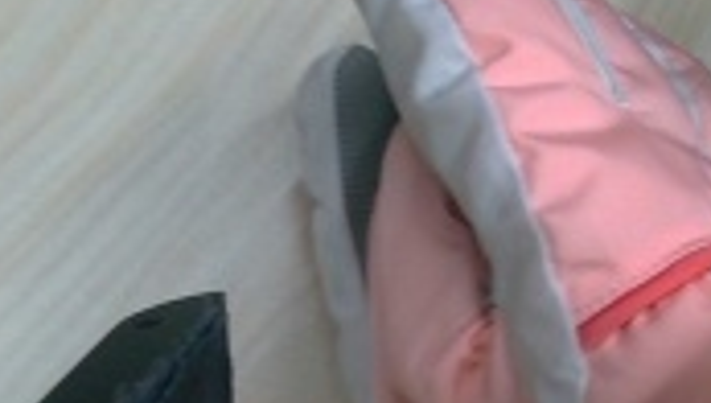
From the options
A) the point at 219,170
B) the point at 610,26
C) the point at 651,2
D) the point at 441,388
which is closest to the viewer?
the point at 441,388

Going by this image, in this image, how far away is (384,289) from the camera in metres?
0.161

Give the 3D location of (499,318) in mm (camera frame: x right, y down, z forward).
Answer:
(21, 17, 128)

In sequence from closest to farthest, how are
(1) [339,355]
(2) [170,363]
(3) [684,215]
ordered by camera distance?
(2) [170,363] < (3) [684,215] < (1) [339,355]

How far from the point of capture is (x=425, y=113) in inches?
5.30

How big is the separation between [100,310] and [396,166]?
8.0 cm

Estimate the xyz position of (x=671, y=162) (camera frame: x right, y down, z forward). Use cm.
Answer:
(4.3, -0.5, 11.7)

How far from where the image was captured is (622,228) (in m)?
0.106

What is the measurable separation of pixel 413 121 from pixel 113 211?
0.103m

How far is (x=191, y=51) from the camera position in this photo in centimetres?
24.2

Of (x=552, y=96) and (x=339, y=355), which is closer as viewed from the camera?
(x=552, y=96)

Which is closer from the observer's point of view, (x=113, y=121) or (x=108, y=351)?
(x=108, y=351)

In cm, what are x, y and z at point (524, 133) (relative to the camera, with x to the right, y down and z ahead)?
(2.2, -0.9, 11.7)

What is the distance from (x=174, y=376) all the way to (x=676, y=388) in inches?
2.19

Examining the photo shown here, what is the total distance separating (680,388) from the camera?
0.320 feet

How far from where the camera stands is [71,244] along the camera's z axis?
0.694 feet

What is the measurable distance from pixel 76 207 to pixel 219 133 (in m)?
0.039

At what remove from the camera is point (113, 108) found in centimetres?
23.1

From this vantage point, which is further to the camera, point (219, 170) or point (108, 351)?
point (219, 170)

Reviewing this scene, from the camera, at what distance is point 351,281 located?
19.4cm

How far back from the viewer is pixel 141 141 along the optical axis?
22.7 centimetres

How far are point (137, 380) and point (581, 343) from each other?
4.9cm

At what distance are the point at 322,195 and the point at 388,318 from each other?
2.24 inches
